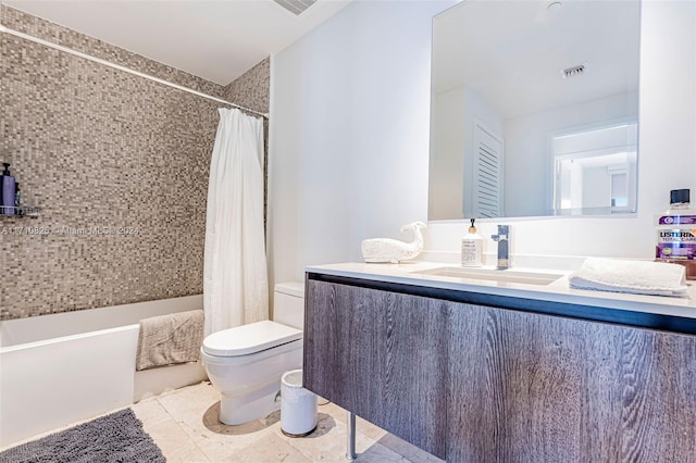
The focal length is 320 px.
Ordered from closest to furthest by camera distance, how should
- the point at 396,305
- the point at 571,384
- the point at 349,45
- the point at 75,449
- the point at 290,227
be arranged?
the point at 571,384 → the point at 396,305 → the point at 75,449 → the point at 349,45 → the point at 290,227

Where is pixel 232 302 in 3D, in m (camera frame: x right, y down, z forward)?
(-0.77, 0.47, 2.11)

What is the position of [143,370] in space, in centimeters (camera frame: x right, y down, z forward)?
(-114, 77, 178)

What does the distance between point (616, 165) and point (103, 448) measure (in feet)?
7.48

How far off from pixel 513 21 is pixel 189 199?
2505 millimetres

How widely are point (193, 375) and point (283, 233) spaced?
3.48 ft

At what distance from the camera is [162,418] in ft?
5.27

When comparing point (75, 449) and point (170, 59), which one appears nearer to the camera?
point (75, 449)

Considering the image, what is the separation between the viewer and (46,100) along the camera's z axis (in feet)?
6.64

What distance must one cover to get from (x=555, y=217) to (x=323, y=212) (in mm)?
1222

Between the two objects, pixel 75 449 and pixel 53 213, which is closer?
pixel 75 449

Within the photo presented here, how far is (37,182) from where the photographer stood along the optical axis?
6.51ft

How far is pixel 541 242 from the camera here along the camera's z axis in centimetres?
121

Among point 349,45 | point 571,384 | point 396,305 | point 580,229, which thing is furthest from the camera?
point 349,45

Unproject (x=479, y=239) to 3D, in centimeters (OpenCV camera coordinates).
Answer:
(52, 3, 128)

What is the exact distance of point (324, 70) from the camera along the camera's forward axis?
201 centimetres

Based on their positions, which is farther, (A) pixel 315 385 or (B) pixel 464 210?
(B) pixel 464 210

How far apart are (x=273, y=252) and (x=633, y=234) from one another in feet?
6.61

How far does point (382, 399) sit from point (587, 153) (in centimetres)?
109

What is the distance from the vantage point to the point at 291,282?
2162 millimetres

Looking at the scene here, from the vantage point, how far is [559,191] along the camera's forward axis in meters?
1.18

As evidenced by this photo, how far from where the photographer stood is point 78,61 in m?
2.15

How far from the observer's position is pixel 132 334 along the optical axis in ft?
5.78
